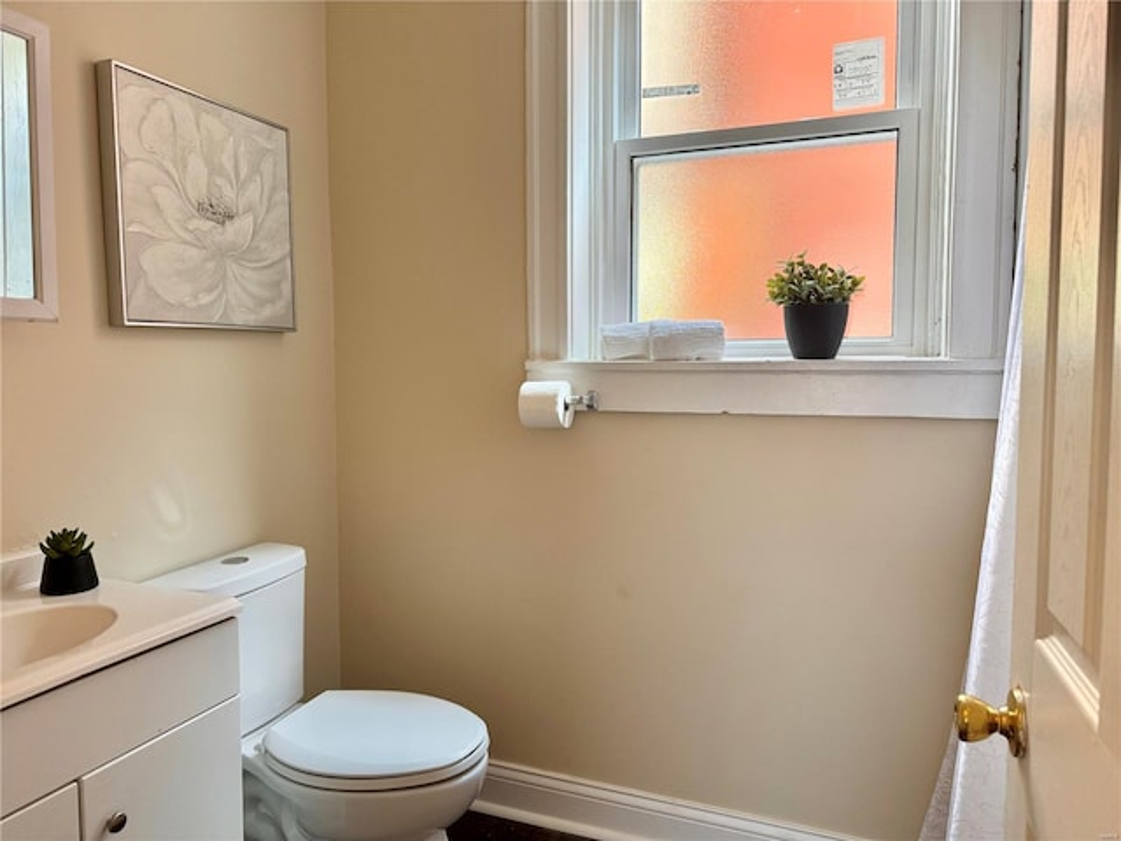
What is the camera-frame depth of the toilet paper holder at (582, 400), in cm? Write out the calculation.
Edges: (565, 402), (598, 400)
Physical size parallel to the image plane ≈ 7.6 cm
Size in the image = sqrt((598 - 565)^2 + (402 - 400)^2) = 33 px
Focal length ≈ 780 px
Distance from the camera = focal length * physical size / size in the image = 780 * 7.6 / 33 = 179.6 cm
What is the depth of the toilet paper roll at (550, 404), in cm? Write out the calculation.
Edges: (518, 409), (574, 409)
Physical size parallel to the image plane ≈ 12.8 cm
Size in the image = 574 - 518 = 56 px
Distance from the camera = focal length * physical size / size in the image = 780 * 12.8 / 56 = 178.3 cm
